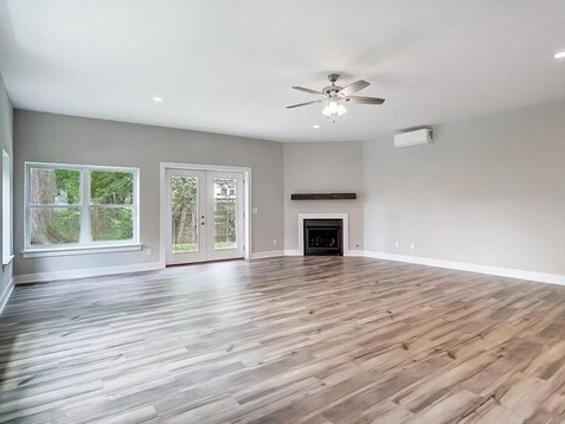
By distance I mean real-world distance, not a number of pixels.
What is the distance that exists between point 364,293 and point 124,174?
4.88 metres

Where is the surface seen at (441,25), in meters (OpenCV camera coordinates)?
(1.38, -1.61, 2.77)

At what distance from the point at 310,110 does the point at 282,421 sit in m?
4.52

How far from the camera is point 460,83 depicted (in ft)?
13.4

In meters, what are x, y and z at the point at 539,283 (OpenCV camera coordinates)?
(3.94, 1.09, 4.79)

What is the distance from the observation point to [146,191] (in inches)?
257

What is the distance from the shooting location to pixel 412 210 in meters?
6.88

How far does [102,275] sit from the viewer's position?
605 cm

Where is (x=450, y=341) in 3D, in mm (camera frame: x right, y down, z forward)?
(1492, 1143, 2834)

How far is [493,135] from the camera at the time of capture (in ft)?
18.0

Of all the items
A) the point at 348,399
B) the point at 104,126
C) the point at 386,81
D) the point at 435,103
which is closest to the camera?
the point at 348,399

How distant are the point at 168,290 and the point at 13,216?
273cm

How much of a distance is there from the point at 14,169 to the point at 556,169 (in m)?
8.32

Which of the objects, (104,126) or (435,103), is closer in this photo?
(435,103)

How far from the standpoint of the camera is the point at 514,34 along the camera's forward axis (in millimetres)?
2888

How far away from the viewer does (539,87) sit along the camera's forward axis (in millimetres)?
4133

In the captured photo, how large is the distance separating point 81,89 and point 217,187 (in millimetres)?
3333

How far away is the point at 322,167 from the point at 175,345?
19.2ft

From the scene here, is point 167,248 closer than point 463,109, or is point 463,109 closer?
point 463,109

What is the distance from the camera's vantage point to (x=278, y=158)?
26.6 ft

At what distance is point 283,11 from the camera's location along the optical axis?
265cm

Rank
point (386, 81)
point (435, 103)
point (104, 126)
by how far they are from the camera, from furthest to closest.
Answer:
point (104, 126)
point (435, 103)
point (386, 81)
